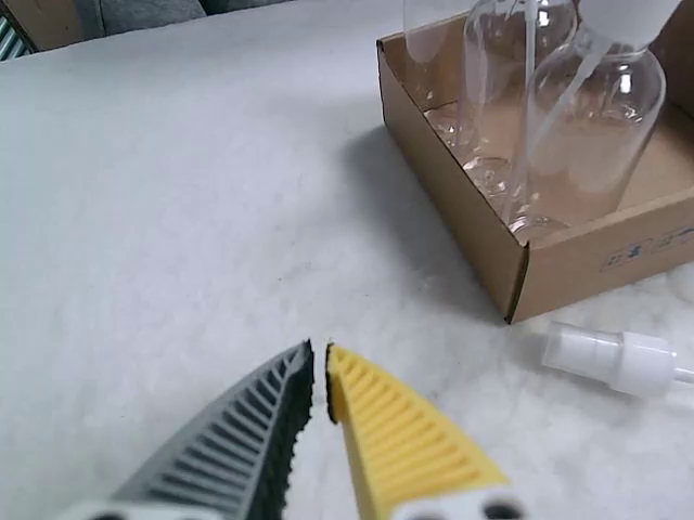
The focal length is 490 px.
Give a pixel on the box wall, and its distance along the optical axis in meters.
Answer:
(455,207), 0.220 meters

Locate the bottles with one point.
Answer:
(591, 120)

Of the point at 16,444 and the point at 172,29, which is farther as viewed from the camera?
the point at 172,29

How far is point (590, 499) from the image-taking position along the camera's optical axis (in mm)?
165

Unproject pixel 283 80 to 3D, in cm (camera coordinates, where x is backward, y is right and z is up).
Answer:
(-33.5, -4.4, 12.4)

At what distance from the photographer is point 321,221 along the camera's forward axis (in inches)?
9.99

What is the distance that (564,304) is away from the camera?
0.678 feet

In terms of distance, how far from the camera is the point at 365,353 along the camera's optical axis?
0.677ft

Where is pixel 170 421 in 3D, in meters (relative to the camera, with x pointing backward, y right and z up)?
(-0.198, -0.072, -0.065)

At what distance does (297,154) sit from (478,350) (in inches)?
6.16

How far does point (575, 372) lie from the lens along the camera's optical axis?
18.8 cm

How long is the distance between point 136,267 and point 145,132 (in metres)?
0.11

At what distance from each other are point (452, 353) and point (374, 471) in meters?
0.12

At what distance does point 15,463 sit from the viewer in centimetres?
19.5

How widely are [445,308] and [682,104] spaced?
0.17 meters

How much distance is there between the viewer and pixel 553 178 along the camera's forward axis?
17.9 centimetres

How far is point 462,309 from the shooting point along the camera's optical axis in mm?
213

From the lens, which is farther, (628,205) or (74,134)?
(74,134)

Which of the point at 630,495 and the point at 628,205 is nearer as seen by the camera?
the point at 630,495
